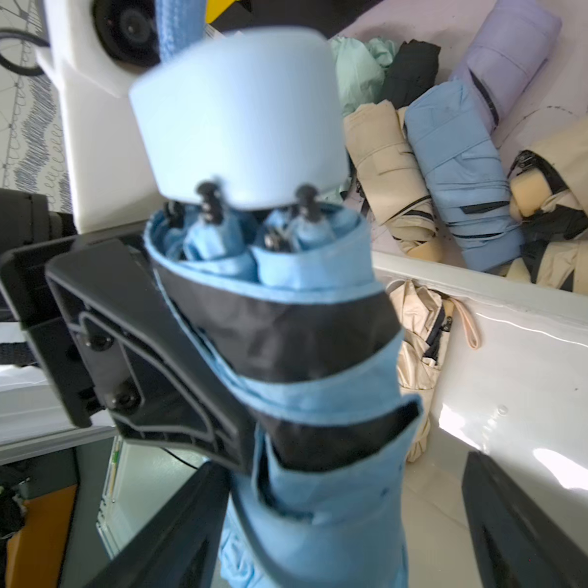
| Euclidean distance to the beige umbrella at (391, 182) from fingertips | 10in |
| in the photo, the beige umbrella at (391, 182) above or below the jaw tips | above |
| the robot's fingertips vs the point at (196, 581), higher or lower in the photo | higher |
